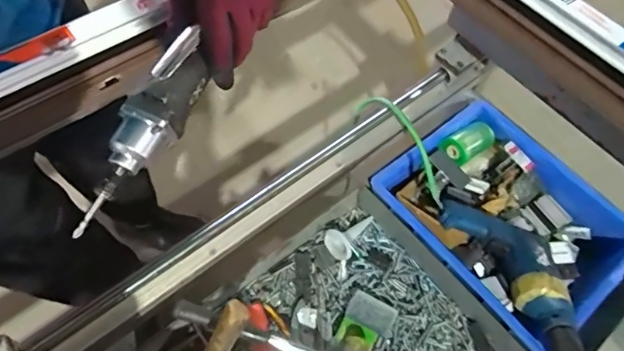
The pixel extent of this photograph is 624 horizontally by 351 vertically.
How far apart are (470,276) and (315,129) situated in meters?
0.87

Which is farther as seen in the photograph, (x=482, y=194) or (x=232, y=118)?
(x=232, y=118)

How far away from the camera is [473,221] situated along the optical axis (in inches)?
26.41

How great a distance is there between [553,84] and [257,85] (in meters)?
1.01

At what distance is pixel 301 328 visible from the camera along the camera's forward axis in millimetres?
720

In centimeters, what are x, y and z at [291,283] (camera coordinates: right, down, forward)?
(-3.0, 17.0, 75.1)

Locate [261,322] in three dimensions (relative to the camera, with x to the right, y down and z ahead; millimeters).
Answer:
(-68, 205, 671)

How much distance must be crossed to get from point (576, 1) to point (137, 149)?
1.549 feet

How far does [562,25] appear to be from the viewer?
0.50 m

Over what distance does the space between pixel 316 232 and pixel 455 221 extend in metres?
0.24

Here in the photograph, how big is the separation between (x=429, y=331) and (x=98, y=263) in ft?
2.25

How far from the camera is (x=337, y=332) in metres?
0.71

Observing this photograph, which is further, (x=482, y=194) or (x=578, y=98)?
(x=482, y=194)

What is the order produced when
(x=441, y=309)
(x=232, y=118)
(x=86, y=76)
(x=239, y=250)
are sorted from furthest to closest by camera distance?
(x=232, y=118), (x=239, y=250), (x=441, y=309), (x=86, y=76)

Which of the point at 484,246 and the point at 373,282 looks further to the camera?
the point at 373,282

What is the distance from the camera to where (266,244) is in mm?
1301

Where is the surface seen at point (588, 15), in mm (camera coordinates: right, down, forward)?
(296, -170, 477)

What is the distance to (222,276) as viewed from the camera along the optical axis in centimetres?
124.7

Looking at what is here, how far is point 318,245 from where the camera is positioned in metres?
0.77

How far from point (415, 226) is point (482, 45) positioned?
286 mm

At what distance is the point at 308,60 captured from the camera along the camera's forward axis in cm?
163.0

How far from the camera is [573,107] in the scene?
0.60m

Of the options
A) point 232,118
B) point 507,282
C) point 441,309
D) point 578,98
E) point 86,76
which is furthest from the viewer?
point 232,118
